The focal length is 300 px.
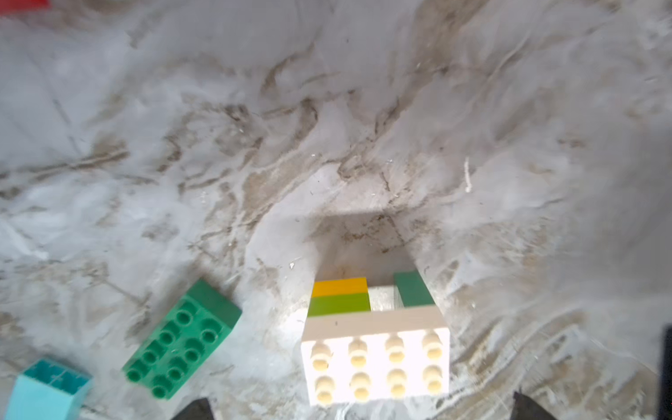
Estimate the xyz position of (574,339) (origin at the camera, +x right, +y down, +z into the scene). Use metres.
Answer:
(0.159, 0.080, 0.179)

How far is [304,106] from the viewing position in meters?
0.159

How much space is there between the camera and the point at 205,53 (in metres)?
0.156

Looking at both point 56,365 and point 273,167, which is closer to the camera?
point 273,167

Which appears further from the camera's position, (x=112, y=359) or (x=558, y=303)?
(x=112, y=359)

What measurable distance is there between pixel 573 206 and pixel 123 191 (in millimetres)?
249

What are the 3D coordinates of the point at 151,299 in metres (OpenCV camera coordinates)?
(-0.108, 0.051, 0.184)

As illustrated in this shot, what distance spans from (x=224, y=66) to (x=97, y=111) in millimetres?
67

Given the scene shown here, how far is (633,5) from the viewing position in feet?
0.467

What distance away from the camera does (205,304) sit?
16.6 centimetres

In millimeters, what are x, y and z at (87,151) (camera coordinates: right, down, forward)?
(-125, -27, 169)

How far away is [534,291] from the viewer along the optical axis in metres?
0.173

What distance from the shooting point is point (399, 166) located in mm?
162

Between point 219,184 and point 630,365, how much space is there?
288mm

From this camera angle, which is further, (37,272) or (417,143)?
(37,272)

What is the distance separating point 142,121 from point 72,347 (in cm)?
14.2

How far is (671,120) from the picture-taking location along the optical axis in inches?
5.93

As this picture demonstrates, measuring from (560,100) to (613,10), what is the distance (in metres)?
0.041

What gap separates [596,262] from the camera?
0.168 m

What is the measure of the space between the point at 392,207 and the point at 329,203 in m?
0.035

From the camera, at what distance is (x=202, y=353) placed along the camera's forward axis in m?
0.167
